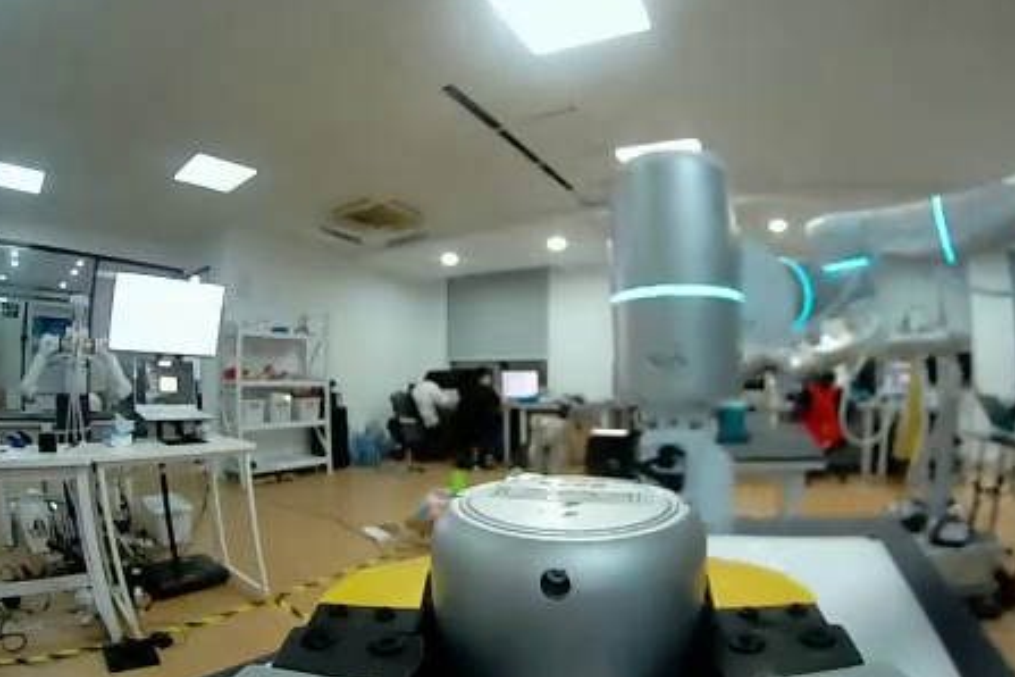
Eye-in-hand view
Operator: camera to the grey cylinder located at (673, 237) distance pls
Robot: 13 inches.
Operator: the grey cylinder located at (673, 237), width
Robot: 4 inches.
